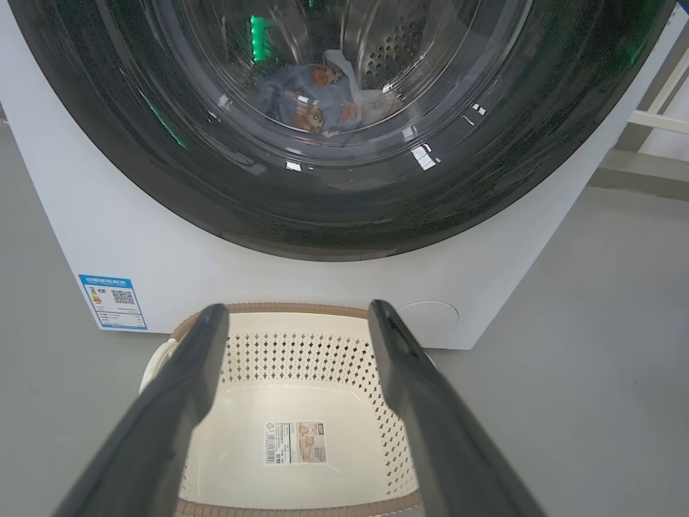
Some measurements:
Query: Figure out whether the point at [634, 24] or the point at [24, 446] is nearer the camera. Reply in plain English.
Result: The point at [634, 24] is nearer the lens.
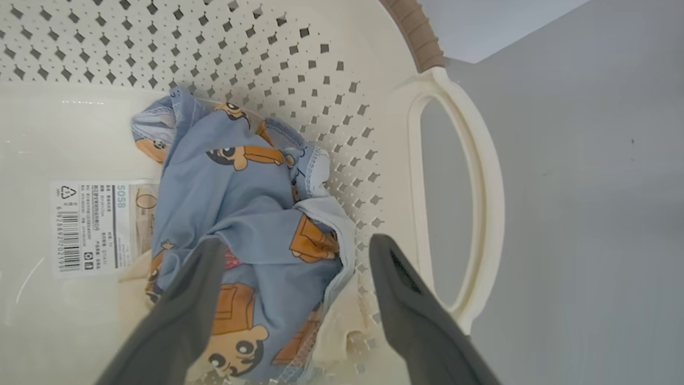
Query: Figure out whether the barcode sticker located at [91, 224] or the point at [602, 320] is nearer the camera. Reply in plain English.
Result: The barcode sticker located at [91, 224] is nearer the lens.
